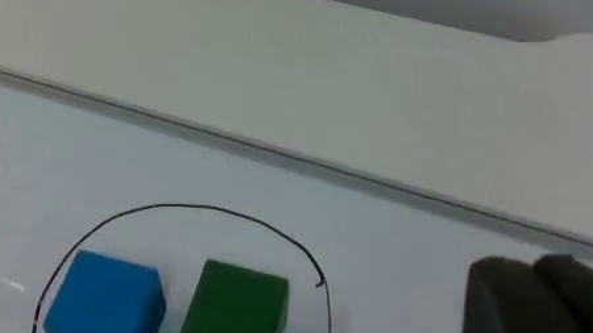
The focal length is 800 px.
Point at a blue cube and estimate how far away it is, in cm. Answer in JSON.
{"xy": [108, 307], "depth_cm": 43.9}
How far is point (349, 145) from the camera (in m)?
0.577
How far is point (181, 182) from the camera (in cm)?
55.9
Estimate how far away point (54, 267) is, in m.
0.518
